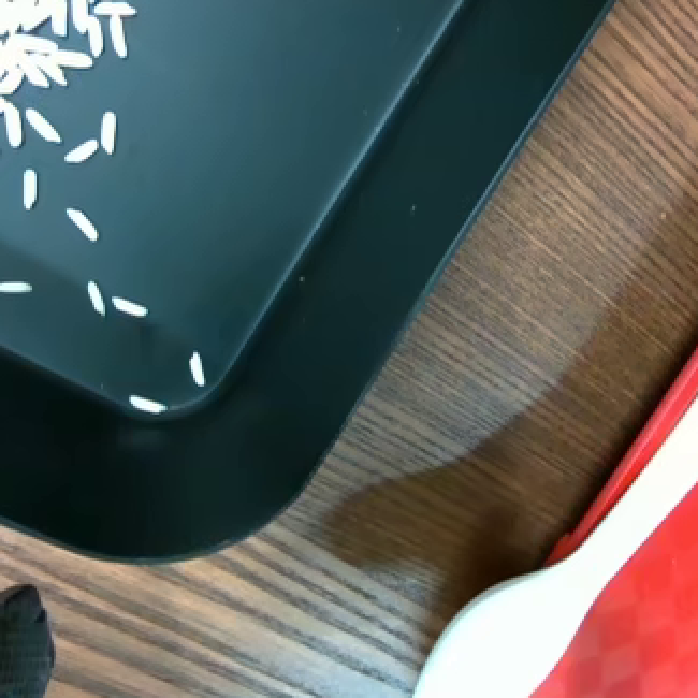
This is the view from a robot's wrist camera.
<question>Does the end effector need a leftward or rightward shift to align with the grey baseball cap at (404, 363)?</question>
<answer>Not in this picture.</answer>
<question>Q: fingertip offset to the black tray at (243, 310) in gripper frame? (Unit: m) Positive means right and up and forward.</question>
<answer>(-0.03, 0.02, 0.06)</answer>
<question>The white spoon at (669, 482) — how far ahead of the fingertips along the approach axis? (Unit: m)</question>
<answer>0.08</answer>
